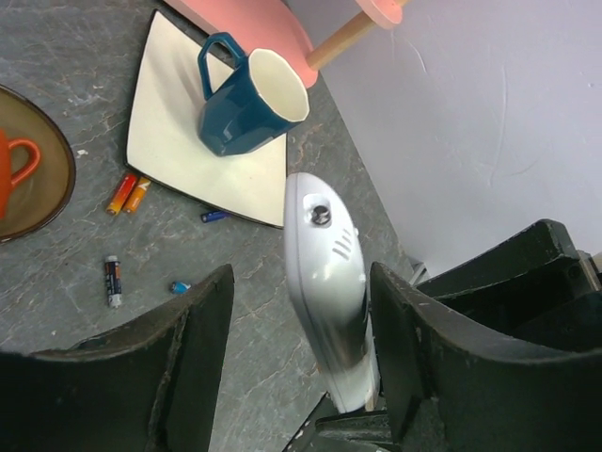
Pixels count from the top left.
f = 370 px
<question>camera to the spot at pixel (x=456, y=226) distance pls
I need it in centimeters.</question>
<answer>It's roughly 71.3 cm from the lens.</answer>
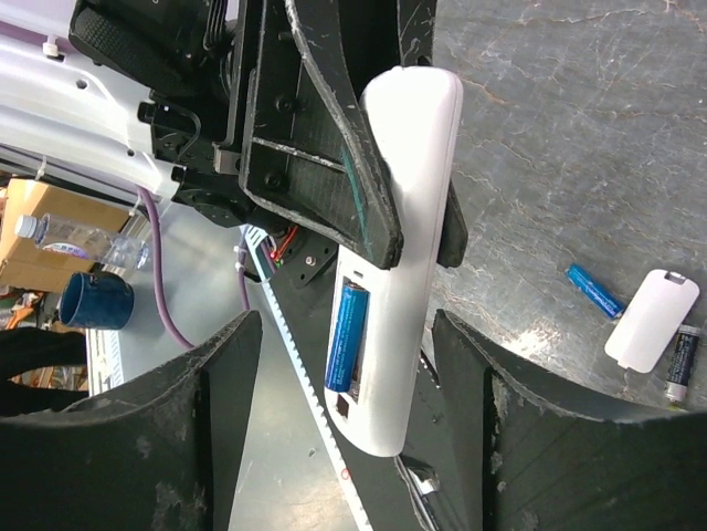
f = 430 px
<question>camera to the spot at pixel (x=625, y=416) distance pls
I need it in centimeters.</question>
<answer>It's roughly 6.0 cm from the lens.</answer>
